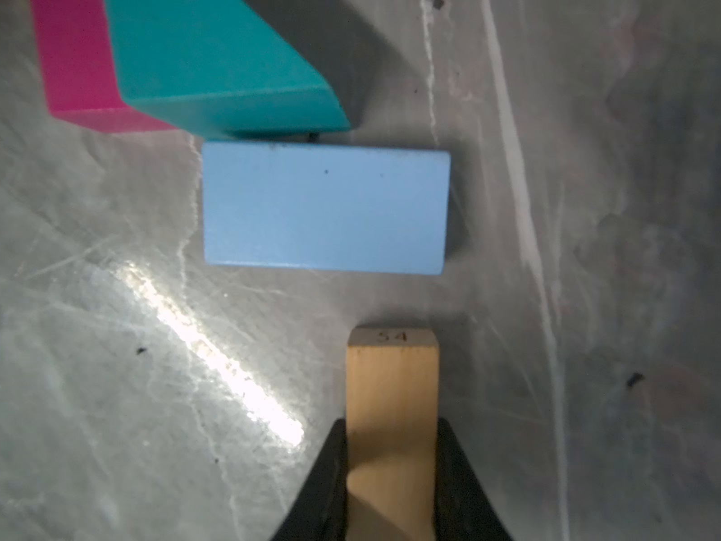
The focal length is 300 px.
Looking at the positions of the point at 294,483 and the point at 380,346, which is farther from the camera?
the point at 294,483

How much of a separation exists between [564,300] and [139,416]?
0.138 metres

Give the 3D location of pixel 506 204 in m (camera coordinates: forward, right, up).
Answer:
(0.088, 0.043, 0.018)

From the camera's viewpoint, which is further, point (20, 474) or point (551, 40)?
point (20, 474)

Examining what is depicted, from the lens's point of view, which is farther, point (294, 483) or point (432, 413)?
point (294, 483)

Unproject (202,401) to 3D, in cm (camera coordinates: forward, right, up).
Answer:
(9.9, -5.0, -3.9)

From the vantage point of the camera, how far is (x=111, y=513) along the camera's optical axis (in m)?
0.105

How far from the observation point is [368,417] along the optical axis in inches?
3.05

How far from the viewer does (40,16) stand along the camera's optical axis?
72 mm

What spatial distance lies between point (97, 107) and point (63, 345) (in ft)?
0.226

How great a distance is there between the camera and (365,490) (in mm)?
79

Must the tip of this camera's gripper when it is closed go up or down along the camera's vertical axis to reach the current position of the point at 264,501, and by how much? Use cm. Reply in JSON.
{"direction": "down", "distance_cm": 2.1}

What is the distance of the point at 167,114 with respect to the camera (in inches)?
2.64

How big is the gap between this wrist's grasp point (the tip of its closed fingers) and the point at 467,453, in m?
0.026

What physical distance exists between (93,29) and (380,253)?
8.2 cm

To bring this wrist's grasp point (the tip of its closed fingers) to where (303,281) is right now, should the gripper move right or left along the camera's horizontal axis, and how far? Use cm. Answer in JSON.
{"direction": "left", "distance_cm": 2.6}

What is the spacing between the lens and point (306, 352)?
0.313 feet

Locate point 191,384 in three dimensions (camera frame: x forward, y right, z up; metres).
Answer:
(0.098, -0.053, -0.033)

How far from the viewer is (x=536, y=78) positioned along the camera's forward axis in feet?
0.273

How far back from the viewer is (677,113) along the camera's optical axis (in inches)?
3.25

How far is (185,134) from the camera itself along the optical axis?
89 mm

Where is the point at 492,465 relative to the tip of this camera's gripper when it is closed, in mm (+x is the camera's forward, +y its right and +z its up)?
(3, 34, -10)

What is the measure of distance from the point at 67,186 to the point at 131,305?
0.037 meters

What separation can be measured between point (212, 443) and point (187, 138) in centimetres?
8.8

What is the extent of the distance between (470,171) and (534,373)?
62 mm
